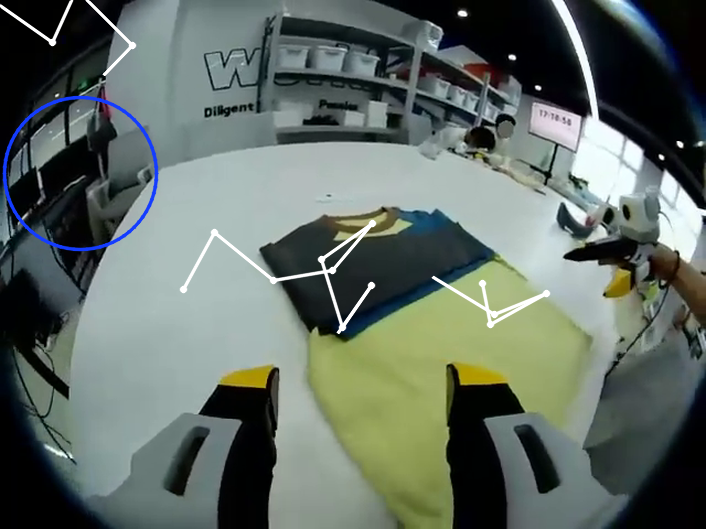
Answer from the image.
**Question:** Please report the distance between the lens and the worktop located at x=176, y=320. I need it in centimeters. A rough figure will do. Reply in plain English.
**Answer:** From the lens, the worktop located at x=176, y=320 is about 19 cm away.

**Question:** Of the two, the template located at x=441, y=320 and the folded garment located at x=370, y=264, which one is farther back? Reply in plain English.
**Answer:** Between the template located at x=441, y=320 and the folded garment located at x=370, y=264, the greater distance from the camera belongs to the folded garment.

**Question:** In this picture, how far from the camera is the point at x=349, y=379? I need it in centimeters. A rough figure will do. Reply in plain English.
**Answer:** The point at x=349, y=379 has a depth from the camera of 18 cm.

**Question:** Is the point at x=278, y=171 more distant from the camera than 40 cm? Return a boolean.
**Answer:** true

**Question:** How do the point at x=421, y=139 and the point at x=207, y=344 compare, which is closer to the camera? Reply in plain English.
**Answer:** Between the point at x=421, y=139 and the point at x=207, y=344, the one closer to the camera is the point at x=207, y=344.

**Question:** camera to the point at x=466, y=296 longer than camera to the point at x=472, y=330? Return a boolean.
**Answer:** true

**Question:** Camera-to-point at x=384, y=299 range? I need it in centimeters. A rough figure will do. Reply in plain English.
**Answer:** Looking through the camera, the point at x=384, y=299 is about 25 cm away.

